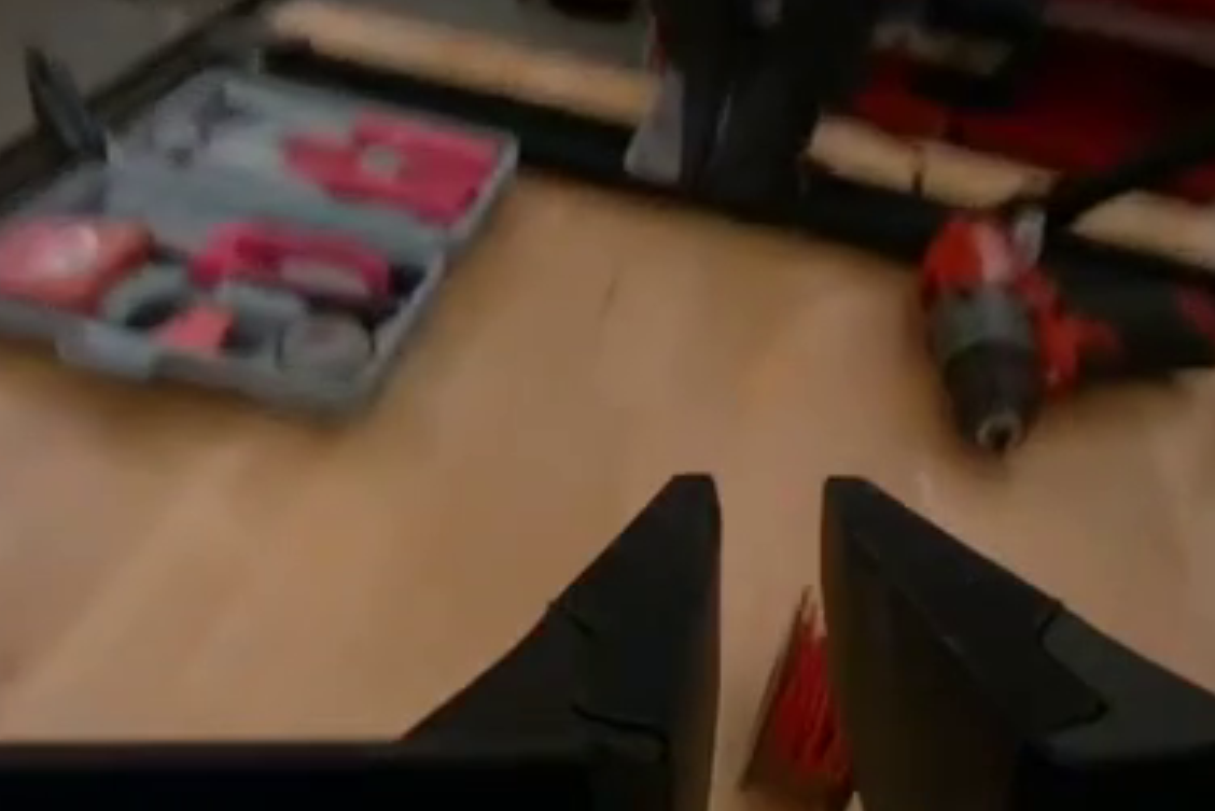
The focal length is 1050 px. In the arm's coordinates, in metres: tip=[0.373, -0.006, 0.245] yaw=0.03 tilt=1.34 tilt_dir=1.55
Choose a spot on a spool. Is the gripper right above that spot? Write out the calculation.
Spool: pixel (793, 705)
Spot straight below the gripper: below the picture
Offset right in the picture ≈ 0.073 m
Offset up in the picture ≈ 0.150 m
Picture right, in the arm's axes = (cos(yaw), sin(yaw)) = (cos(0.03), sin(0.03)) = (1.000, 0.030)
Picture up, in the arm's axes = (-sin(yaw), cos(yaw)) = (-0.030, 1.000)
Move = offset right * picture right + offset up * picture up = 0.073 * (1.000, 0.030) + 0.150 * (-0.030, 1.000) = (0.068, 0.152) m
New position = tip + move = (0.373, -0.006) + (0.068, 0.152) = (0.441, 0.146) m
Length of the move = sqrt(0.068^2 + 0.152^2) = 0.167 m
Lined up (within 0.02 m)? 0.167 >= 0.02, so no
